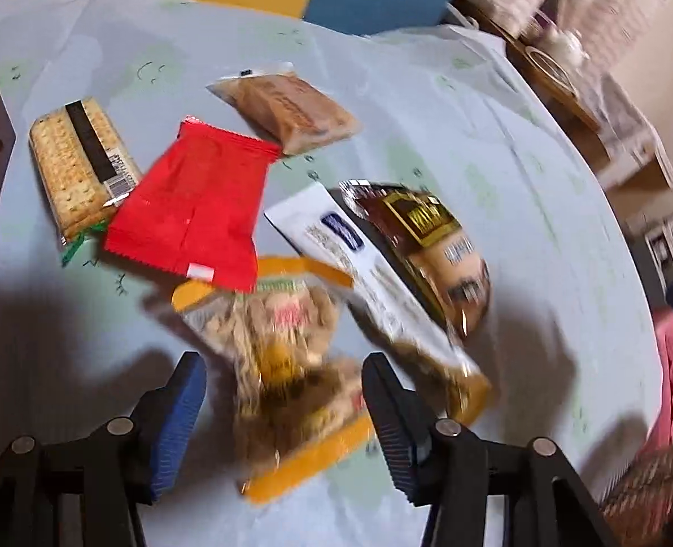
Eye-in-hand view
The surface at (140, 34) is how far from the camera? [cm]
The range from the camera to the surface at (140, 34) is 21.3 cm.
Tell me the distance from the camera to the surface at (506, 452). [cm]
The distance from the camera to the surface at (506, 452) is 7.0 cm.
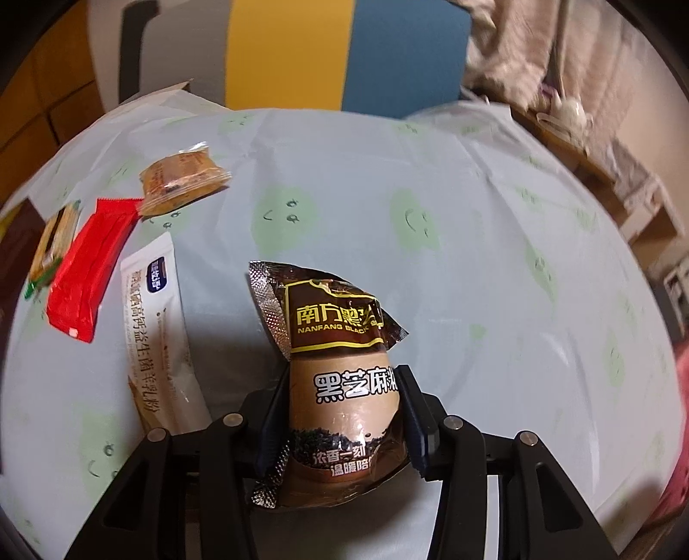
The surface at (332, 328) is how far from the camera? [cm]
The range from the camera to the surface at (332, 328) is 9.2 cm.
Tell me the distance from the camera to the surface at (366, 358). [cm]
The distance from the camera to the surface at (366, 358) is 8.9 cm.
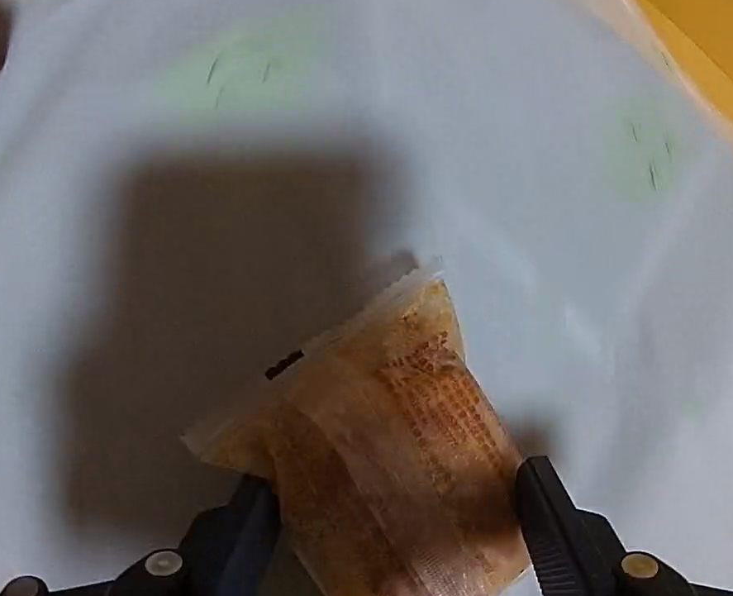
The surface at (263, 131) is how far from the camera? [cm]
The range from the camera to the surface at (263, 131) is 15.5 cm.
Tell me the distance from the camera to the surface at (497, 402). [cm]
The distance from the camera to the surface at (497, 402) is 14.0 cm.
